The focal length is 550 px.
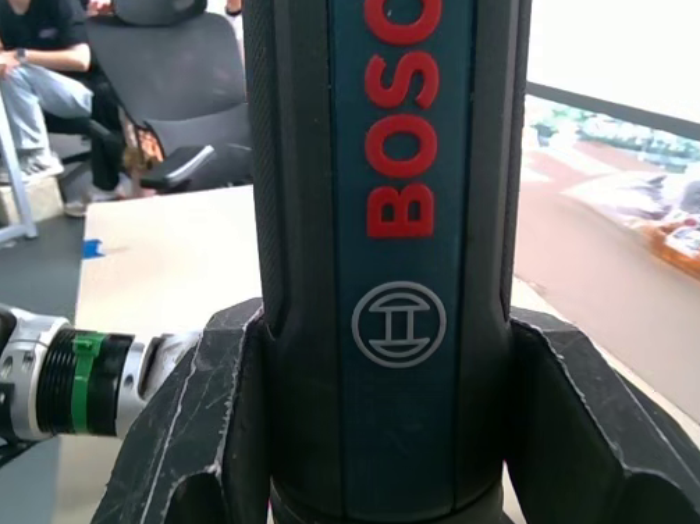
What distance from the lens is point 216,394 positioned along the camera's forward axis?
0.06 metres

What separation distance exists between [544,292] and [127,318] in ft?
1.22

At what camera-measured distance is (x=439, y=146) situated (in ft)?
0.20

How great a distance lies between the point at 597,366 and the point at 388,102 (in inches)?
1.63

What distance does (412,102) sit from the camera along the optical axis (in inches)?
2.39

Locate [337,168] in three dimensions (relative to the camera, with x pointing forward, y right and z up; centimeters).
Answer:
(6.2, -0.1, 1.1)

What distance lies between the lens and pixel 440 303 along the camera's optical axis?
0.07 m

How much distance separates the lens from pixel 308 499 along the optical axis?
7.9 centimetres

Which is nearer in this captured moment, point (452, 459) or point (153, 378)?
point (452, 459)

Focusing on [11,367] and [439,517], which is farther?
[11,367]

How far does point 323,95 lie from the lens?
0.197ft

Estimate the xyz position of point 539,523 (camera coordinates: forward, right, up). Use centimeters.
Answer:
(7.5, 2.6, -3.6)

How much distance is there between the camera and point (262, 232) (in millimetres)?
70

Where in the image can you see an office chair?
[183, 79]

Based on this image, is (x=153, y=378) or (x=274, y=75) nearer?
(x=274, y=75)

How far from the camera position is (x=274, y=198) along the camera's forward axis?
6.6 centimetres

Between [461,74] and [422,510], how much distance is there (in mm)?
58

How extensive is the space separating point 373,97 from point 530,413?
0.154 ft
